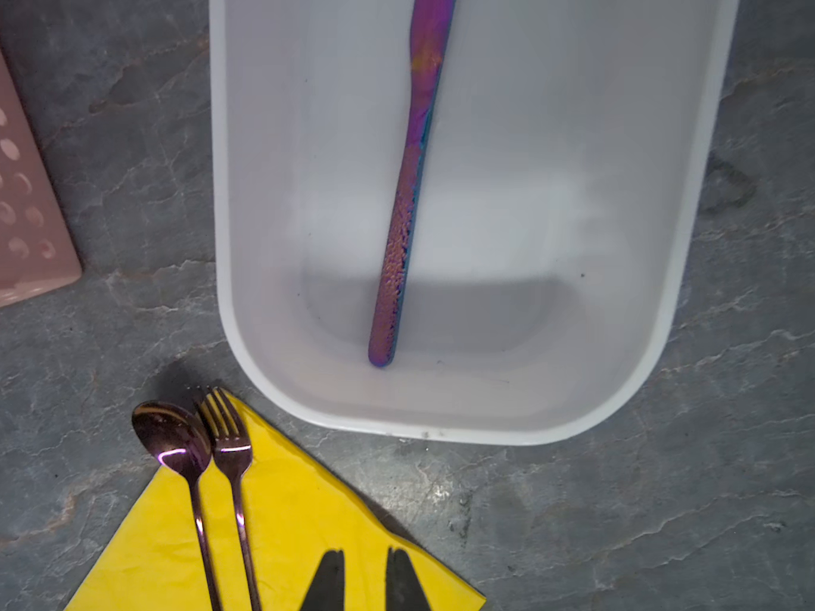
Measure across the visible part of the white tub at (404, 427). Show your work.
Physical size ≈ 16.4 cm
Edge pixels: (214, 223), (694, 223)
Size in the image = 694 − 214 = 480 px
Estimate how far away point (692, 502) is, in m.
0.222
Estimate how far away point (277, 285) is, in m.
0.192
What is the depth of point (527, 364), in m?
0.201
